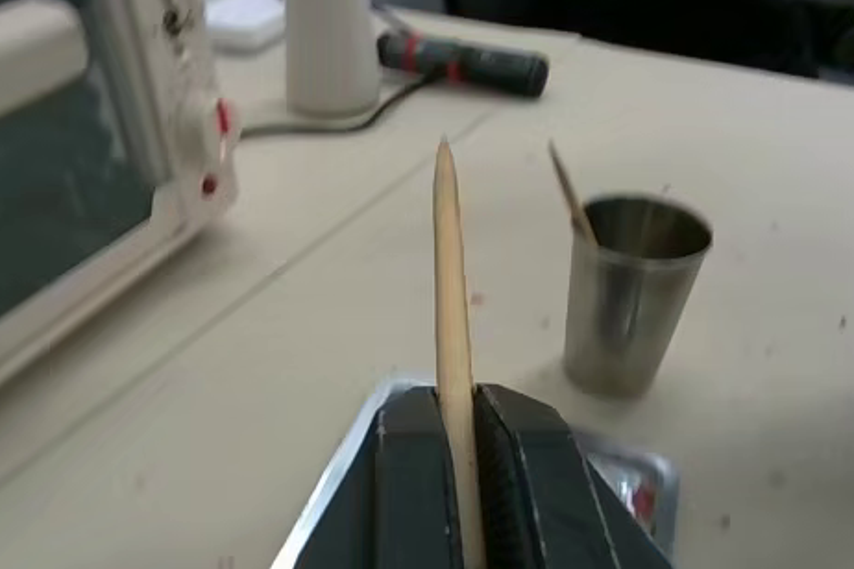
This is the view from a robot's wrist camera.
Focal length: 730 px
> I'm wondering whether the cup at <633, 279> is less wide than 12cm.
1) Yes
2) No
1
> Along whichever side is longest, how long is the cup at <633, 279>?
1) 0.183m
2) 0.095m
2
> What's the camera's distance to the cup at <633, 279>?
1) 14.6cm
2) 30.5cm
2
